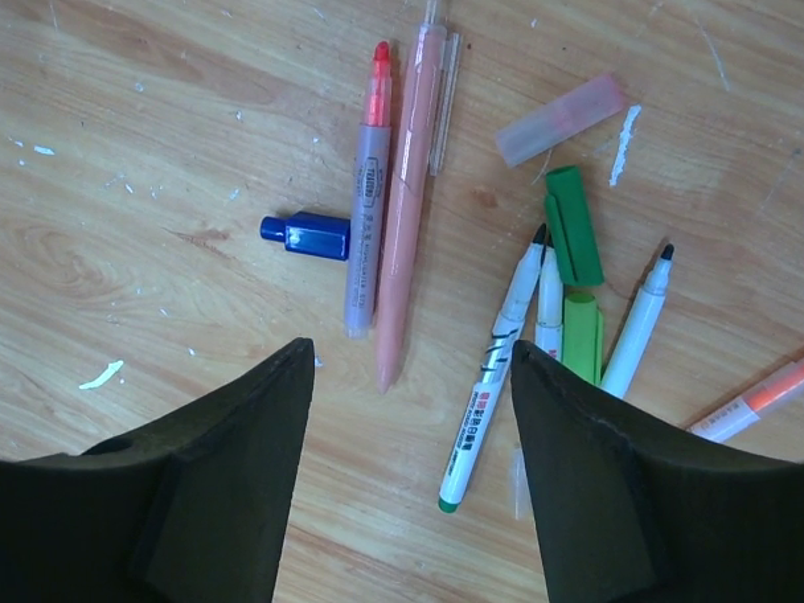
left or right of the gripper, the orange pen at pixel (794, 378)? Right.
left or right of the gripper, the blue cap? Left.
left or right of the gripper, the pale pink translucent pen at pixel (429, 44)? Right.
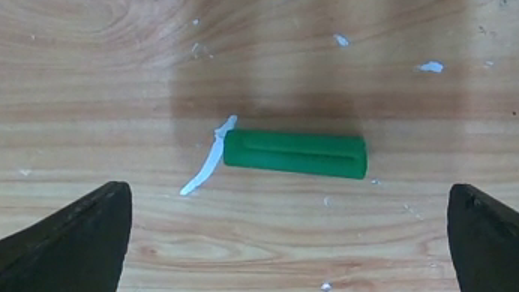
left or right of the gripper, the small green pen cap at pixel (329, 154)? Right.
